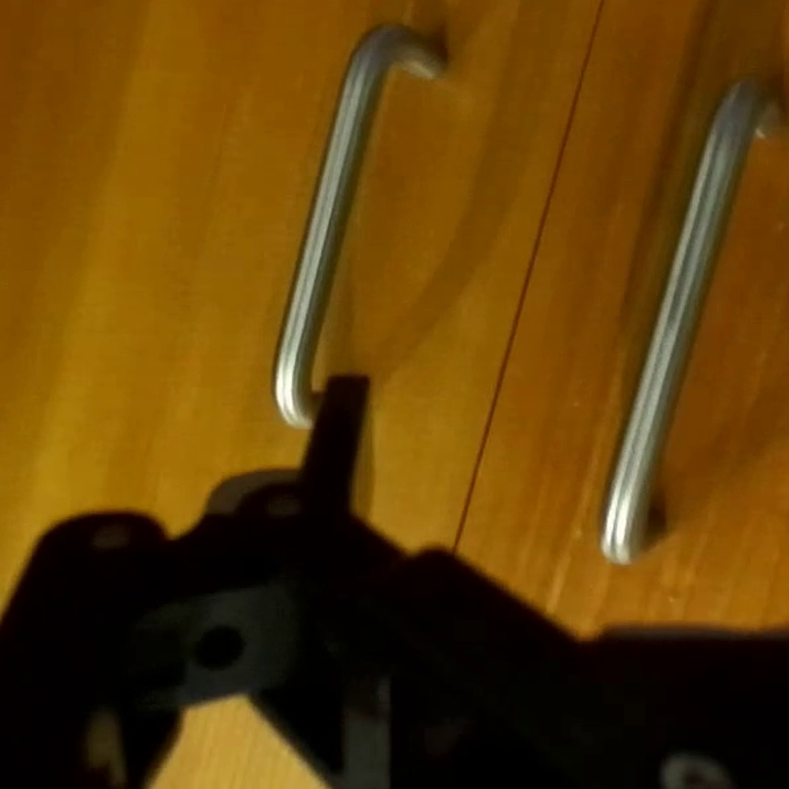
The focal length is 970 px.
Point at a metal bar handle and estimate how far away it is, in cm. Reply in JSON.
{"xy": [687, 313], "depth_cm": 18.9}
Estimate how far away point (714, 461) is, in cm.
21.7
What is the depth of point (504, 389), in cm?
24.1
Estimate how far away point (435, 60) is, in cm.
25.3
